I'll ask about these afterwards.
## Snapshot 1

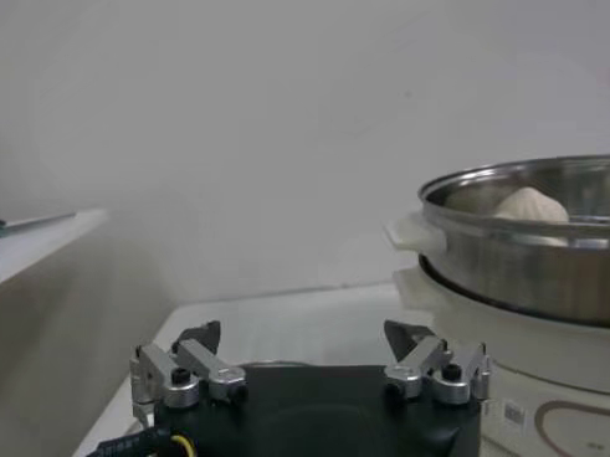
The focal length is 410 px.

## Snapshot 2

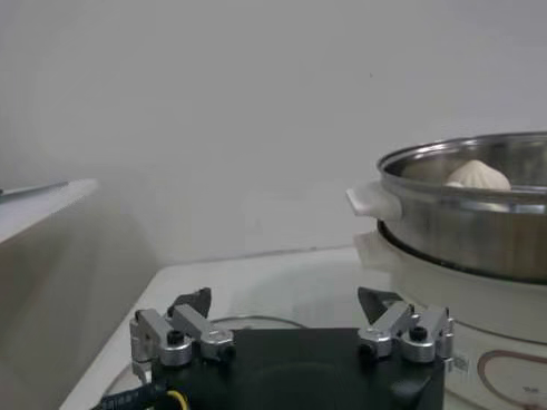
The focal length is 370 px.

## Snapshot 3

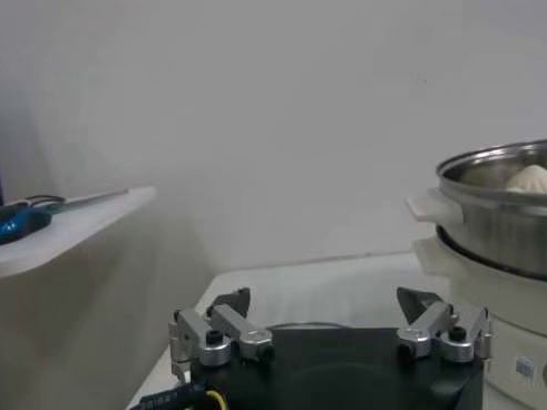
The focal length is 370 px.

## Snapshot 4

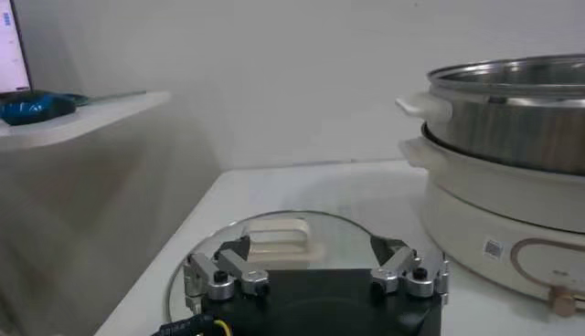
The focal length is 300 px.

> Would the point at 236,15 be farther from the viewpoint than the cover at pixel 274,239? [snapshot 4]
Yes
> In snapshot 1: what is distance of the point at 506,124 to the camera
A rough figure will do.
27 in
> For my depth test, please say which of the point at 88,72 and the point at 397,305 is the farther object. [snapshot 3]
The point at 88,72
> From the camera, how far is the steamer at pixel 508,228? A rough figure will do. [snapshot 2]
11 in
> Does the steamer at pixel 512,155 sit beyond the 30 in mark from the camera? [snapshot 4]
No
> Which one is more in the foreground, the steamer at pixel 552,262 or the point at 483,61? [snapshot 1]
The steamer at pixel 552,262
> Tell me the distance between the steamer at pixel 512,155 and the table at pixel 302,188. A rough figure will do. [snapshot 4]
16 in
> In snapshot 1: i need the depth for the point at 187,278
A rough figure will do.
30 in
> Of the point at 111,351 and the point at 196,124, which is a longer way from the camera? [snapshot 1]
The point at 111,351
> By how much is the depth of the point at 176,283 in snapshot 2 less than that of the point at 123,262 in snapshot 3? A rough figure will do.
6 in
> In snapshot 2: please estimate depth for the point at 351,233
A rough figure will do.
30 in
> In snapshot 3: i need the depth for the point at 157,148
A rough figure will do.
29 in
